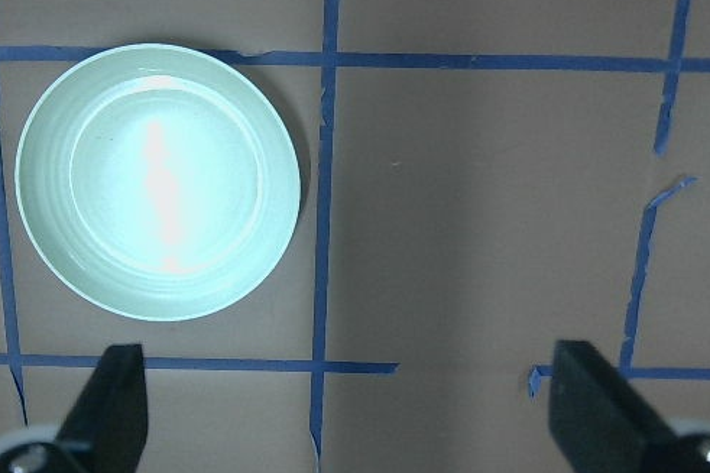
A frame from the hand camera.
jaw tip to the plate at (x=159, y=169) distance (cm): 34.7
